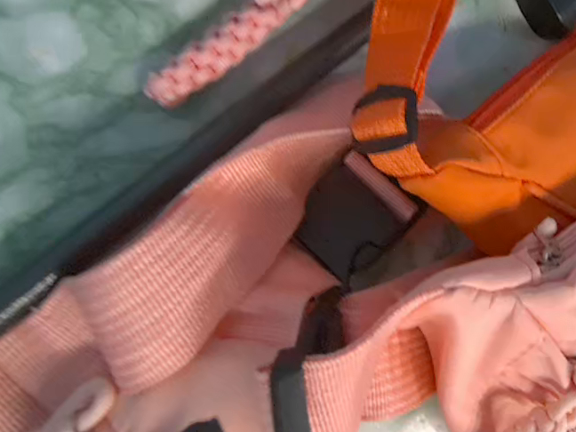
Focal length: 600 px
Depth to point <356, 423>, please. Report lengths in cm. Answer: 22.5cm
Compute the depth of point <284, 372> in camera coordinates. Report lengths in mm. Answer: 210mm
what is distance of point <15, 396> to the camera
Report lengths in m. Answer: 0.256m
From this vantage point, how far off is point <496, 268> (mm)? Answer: 224mm
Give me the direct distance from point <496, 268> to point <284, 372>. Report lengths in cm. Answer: 8.2cm
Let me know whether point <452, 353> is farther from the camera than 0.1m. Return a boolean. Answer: true
